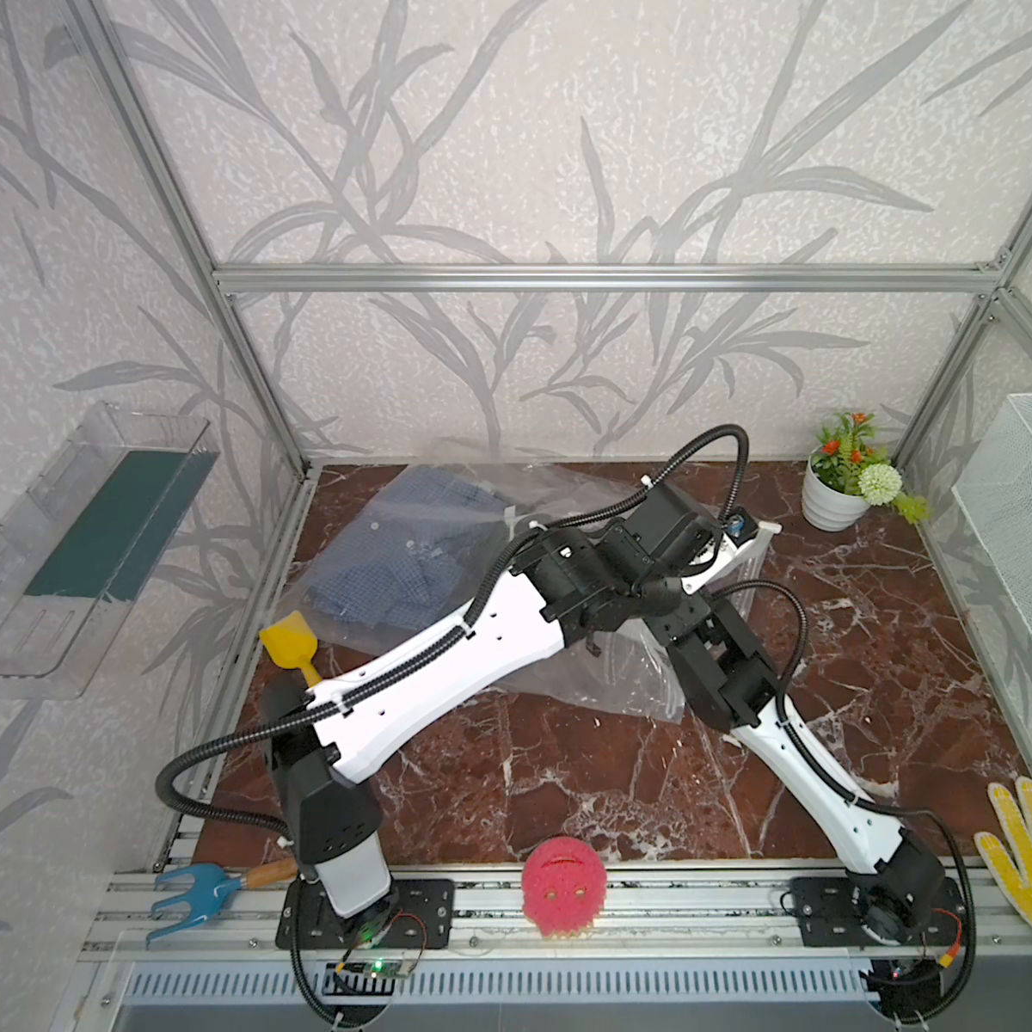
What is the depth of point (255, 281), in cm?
95.0
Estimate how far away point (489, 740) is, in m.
0.885
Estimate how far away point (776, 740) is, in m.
0.681
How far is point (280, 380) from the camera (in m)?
1.118
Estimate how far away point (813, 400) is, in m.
1.174
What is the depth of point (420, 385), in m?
1.139
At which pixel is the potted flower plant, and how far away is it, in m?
(847, 474), 1.026 m
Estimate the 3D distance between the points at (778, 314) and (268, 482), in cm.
95.8
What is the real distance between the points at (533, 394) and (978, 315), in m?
0.734
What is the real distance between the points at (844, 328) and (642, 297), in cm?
34.6
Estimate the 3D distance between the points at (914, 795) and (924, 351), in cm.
71.5
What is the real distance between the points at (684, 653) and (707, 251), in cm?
61.6
